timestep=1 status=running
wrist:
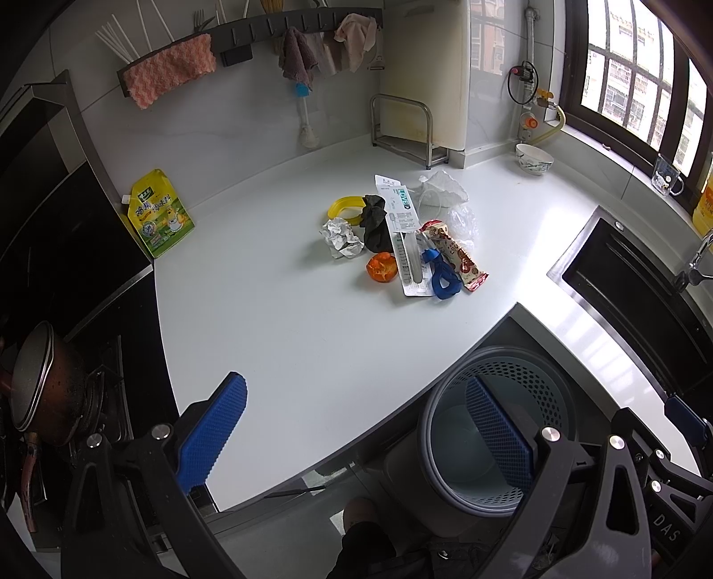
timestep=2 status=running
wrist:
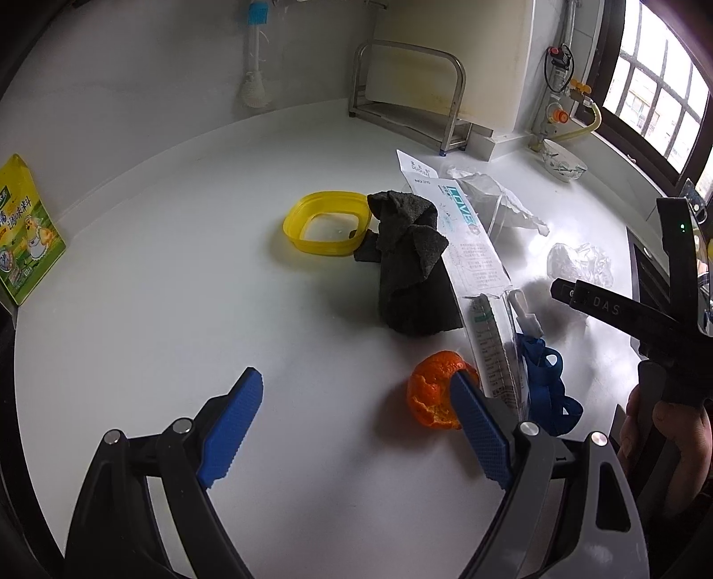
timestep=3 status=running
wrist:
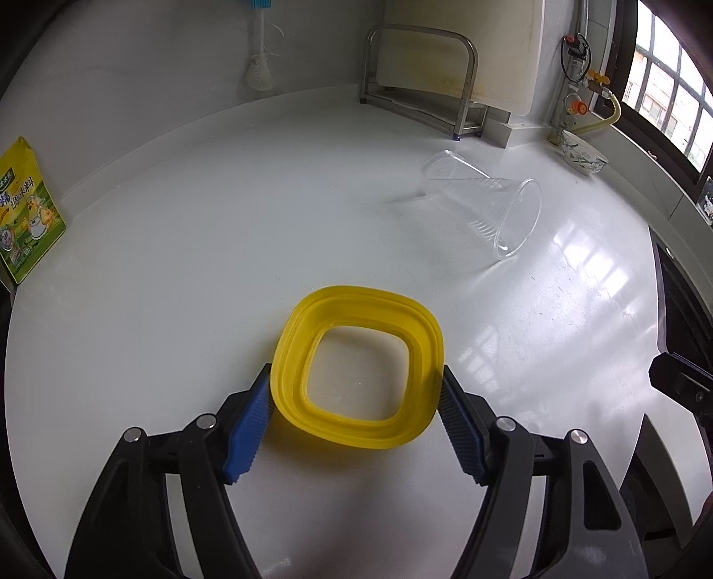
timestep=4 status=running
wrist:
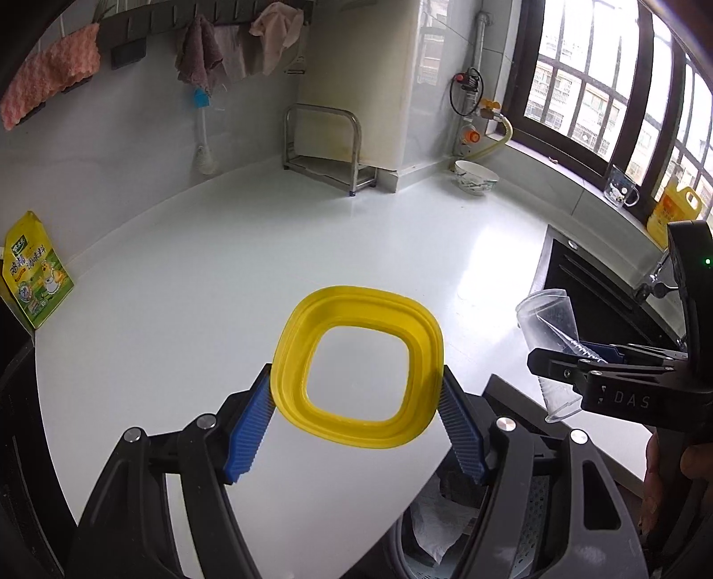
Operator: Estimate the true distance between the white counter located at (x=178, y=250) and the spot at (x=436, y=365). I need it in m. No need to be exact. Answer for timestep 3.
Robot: 0.20 metres
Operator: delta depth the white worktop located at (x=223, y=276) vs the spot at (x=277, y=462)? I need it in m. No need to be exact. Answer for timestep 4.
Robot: 0.14 metres
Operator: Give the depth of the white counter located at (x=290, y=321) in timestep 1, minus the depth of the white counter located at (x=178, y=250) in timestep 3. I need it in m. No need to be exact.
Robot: 0.19 metres
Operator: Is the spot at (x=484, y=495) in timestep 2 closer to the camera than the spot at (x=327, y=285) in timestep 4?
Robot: yes
